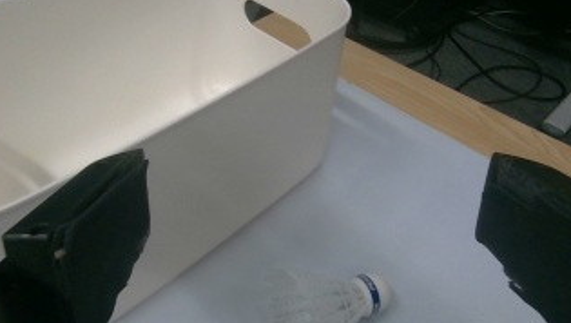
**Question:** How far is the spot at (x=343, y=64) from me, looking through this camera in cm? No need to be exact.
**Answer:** 49 cm

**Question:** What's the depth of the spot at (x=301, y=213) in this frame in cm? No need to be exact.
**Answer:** 32 cm

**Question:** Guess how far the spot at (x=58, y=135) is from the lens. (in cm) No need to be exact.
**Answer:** 33 cm

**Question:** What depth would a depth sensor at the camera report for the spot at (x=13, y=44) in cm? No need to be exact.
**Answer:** 27 cm

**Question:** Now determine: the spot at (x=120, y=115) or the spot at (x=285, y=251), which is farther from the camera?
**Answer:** the spot at (x=120, y=115)

